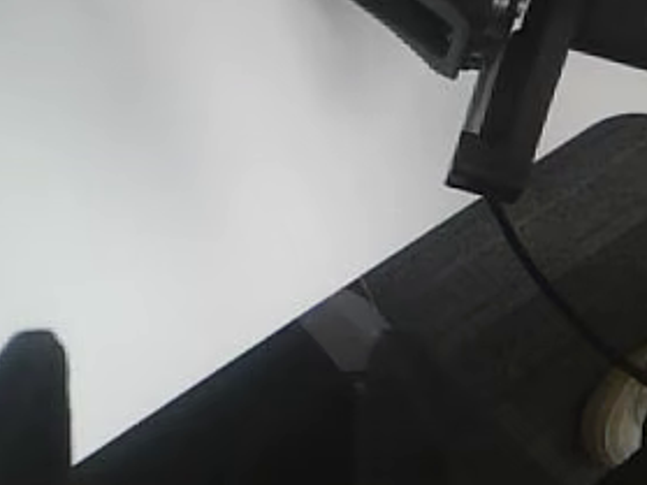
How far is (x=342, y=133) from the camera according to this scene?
41.0cm

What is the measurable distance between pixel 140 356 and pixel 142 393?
13mm

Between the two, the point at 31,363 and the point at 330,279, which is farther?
the point at 330,279

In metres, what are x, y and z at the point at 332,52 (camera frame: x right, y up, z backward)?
(0.004, 0.067, -0.402)

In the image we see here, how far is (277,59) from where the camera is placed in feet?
1.288

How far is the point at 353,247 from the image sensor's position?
42.0cm

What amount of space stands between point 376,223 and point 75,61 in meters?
0.129

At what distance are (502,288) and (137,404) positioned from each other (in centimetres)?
100.9

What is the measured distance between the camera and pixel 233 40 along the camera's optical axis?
38.3 cm

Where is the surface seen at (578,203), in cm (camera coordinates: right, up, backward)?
(29.9, 4.9, -139.4)

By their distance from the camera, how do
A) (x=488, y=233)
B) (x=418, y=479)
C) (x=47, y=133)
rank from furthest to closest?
(x=488, y=233) > (x=47, y=133) > (x=418, y=479)

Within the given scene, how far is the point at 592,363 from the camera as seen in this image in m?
1.443

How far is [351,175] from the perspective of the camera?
41.5 cm

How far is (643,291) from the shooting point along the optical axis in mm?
1460

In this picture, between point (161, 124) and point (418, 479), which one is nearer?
point (418, 479)

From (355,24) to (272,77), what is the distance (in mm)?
38

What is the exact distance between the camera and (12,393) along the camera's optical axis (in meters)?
0.100

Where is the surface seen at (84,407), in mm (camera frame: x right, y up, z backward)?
(-80, -55, -383)

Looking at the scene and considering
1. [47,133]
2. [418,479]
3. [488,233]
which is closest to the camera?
[418,479]

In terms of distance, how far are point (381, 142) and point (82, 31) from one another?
120 mm

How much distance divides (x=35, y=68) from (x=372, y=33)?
124 mm

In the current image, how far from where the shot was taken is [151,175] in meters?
0.379
